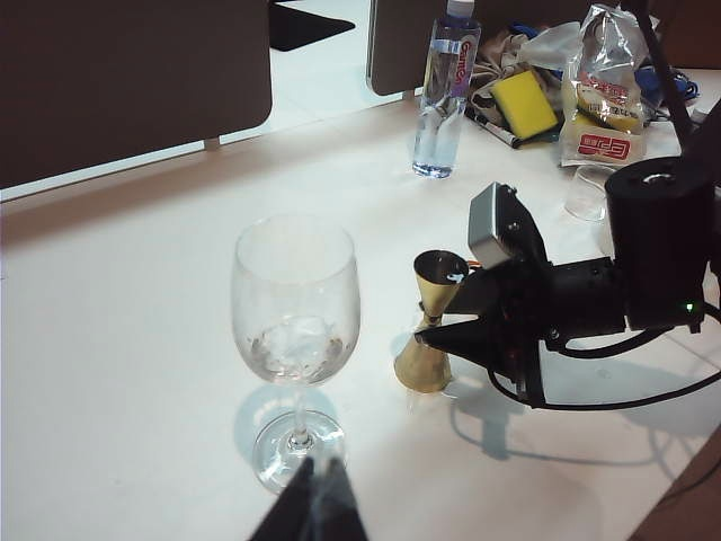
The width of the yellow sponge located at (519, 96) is 74 millimeters.
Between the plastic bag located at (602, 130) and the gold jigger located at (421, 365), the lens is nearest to the gold jigger.
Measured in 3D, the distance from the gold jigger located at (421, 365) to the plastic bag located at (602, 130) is 516 millimeters.
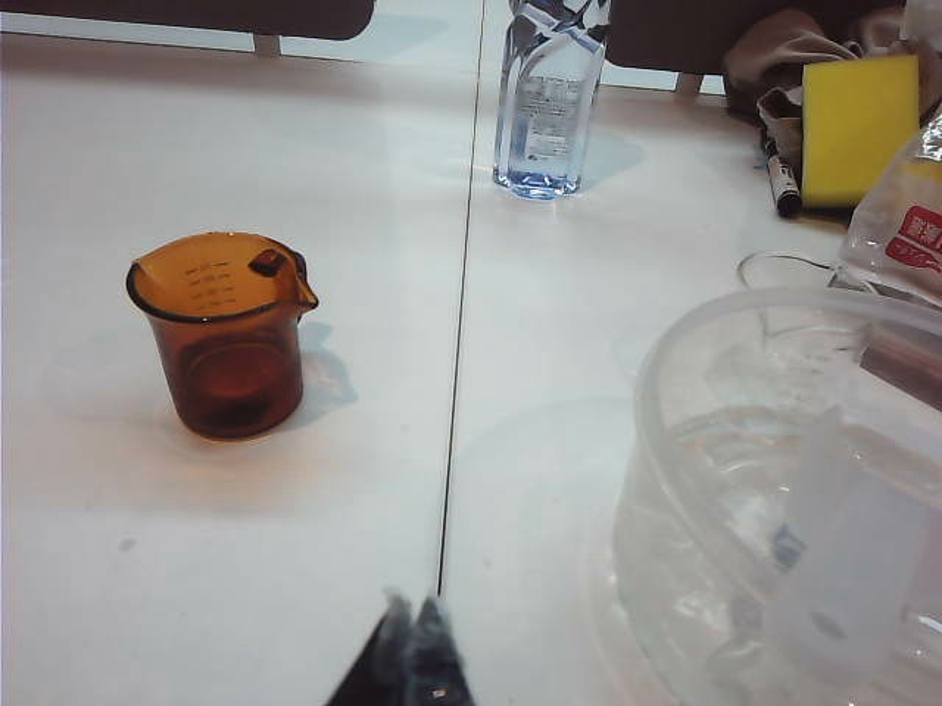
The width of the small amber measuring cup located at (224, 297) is 57 millimeters.
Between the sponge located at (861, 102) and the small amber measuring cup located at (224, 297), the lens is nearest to the small amber measuring cup.
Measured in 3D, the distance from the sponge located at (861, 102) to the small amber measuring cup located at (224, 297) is 419 millimeters.
